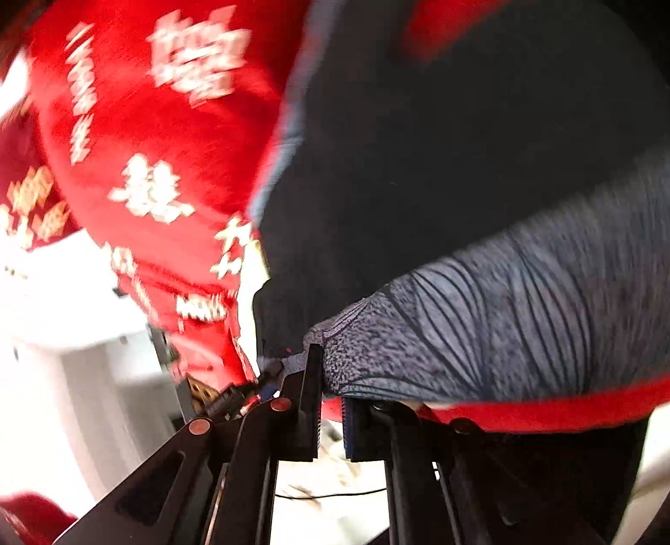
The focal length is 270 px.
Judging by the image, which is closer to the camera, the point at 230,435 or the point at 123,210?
the point at 230,435

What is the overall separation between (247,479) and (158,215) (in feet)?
2.175

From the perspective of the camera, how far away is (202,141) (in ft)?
1.261

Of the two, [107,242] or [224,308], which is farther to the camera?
[224,308]

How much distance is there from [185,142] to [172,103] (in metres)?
0.084

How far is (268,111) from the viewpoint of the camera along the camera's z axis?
35.9 centimetres

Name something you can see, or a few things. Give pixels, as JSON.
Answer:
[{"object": "patterned waistband", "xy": [506, 319]}, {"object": "pants", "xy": [443, 164]}]

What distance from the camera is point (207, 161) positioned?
423mm

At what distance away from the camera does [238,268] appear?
2.700 ft

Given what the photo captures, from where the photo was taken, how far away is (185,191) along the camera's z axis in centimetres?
48.0

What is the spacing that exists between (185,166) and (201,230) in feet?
0.714

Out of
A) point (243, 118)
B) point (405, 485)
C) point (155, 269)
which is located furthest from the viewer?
point (155, 269)

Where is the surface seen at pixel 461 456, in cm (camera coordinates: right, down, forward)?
(3.3, 4.7, 5.1)

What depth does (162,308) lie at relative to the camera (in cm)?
109.0

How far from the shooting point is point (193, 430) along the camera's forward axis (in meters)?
0.058

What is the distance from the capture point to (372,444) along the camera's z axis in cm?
6.9

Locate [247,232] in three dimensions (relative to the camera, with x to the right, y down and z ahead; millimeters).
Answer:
(-226, -104, 655)

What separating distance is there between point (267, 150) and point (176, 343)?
115.1cm
